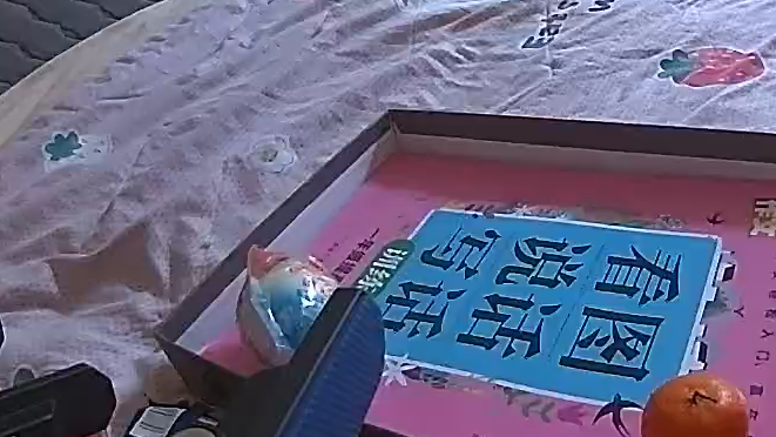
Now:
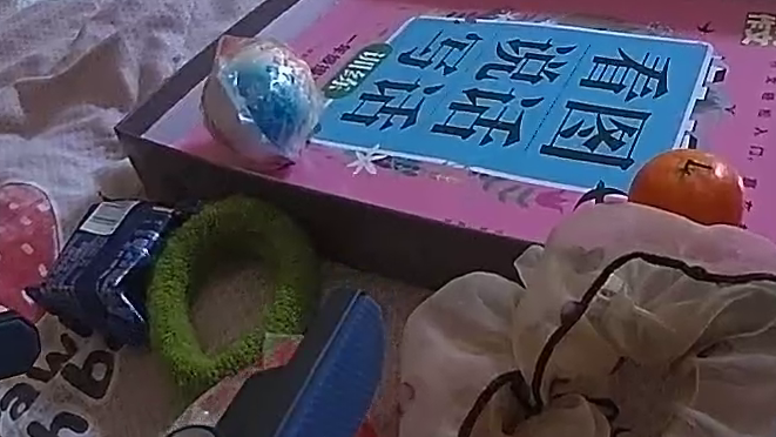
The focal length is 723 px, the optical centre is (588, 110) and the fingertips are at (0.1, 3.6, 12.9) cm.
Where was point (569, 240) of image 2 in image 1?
out of view
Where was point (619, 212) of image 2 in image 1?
out of view
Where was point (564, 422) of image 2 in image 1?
out of view
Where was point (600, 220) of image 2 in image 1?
out of view
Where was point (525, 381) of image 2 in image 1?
out of view
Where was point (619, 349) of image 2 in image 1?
out of view
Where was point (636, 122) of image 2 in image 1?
[650, 329]
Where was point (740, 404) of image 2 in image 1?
out of view
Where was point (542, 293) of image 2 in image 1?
out of view
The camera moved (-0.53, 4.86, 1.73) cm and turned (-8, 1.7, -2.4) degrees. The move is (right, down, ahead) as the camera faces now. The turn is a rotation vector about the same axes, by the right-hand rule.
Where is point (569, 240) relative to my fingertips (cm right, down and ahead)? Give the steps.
In image 1: out of view, so can't triangulate
Depth by eye ≈ 17.6 cm
Right of the camera = (x - centre x) · depth / focal length = (569 - 588) · 17.6 / 723 = -0.5 cm
Down from the camera = (y - centre y) · depth / focal length = (240 - 110) · 17.6 / 723 = 3.2 cm
From the fingertips = (right, down, depth) - fingertips = (-0.5, 3.2, 17.6) - (0.1, 3.6, 12.9) = (-0.6, -0.4, 4.7) cm
Would closing now pinch that exact spot? no
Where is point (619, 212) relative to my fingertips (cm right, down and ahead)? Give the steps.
In image 1: out of view, so can't triangulate
Depth by eye ≈ 17.9 cm
Right of the camera = (x - centre x) · depth / focal length = (619 - 588) · 17.9 / 723 = 0.8 cm
Down from the camera = (y - centre y) · depth / focal length = (212 - 110) · 17.9 / 723 = 2.5 cm
From the fingertips = (right, down, depth) - fingertips = (0.8, 2.5, 17.9) - (0.1, 3.6, 12.9) = (0.7, -1.1, 5.0) cm
Would closing now pinch that exact spot? no
